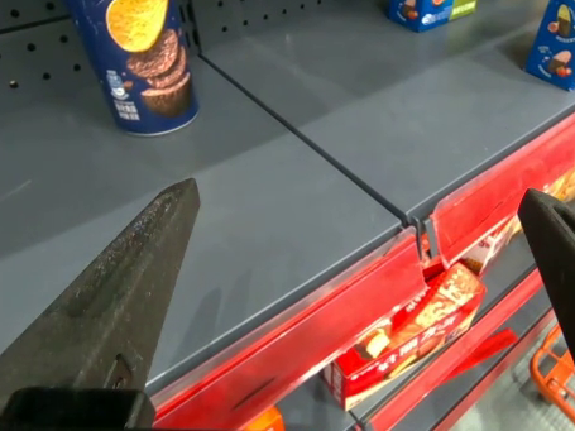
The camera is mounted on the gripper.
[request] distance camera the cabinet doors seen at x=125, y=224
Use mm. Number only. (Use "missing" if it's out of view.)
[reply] missing
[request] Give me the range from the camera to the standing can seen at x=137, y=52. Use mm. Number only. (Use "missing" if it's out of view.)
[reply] 263
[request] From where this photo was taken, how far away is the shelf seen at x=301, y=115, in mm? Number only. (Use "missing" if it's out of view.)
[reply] 308
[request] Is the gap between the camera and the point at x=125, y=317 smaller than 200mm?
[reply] Yes
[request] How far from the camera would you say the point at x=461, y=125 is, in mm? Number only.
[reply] 300
